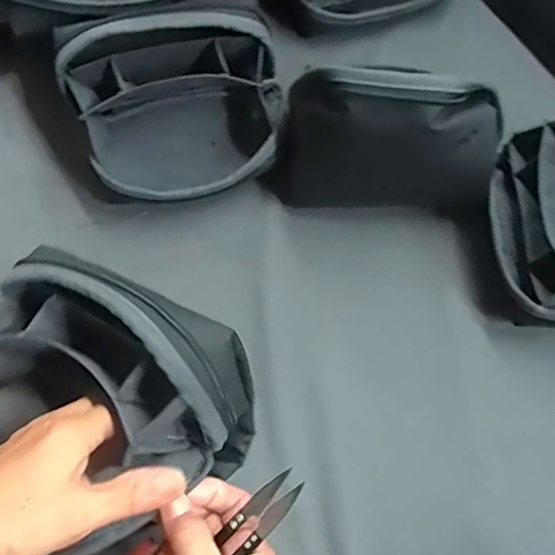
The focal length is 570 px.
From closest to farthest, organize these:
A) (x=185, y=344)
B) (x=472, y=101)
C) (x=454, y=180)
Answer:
1. (x=185, y=344)
2. (x=472, y=101)
3. (x=454, y=180)

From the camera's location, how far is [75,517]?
10.12 inches

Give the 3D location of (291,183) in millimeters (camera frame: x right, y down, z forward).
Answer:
(12, -79, 479)

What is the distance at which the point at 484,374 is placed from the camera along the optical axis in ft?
1.561

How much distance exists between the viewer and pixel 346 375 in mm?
489

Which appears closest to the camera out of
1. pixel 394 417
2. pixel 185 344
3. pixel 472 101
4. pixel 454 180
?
pixel 185 344

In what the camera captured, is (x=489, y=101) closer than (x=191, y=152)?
Yes

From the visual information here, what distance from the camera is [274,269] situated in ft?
1.625

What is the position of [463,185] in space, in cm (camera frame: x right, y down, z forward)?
(14.3, -7.1, 44.1)

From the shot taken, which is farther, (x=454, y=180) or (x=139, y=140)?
(x=139, y=140)

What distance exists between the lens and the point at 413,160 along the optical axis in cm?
41.6

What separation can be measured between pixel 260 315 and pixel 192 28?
234mm

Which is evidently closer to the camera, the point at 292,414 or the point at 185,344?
the point at 185,344

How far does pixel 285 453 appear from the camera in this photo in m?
0.462

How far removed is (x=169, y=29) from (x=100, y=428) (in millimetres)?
293

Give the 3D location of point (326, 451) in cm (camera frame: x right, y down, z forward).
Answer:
(4.1, 14.4, 46.9)

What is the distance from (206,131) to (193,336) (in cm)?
26.7

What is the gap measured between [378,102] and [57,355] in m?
0.274

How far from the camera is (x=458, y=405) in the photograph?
474 millimetres

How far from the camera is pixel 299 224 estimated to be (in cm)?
49.6

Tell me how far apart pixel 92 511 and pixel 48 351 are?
151 millimetres

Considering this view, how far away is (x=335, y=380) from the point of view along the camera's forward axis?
48.8 centimetres

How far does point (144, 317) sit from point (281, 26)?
38.9cm
